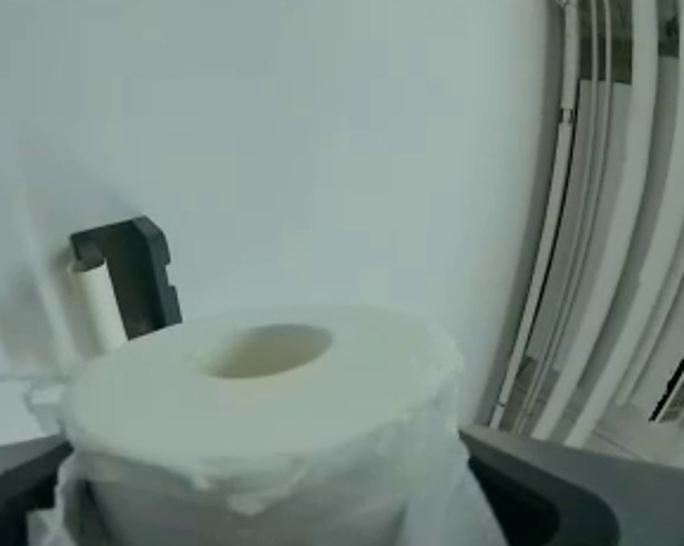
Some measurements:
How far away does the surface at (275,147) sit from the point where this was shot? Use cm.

54.8 centimetres

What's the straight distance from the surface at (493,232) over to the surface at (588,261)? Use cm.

58.9 centimetres

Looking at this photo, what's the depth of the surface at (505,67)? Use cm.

98.1 centimetres

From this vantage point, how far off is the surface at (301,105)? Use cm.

55.4 centimetres

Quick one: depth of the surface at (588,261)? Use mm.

1461 millimetres

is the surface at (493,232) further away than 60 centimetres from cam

yes

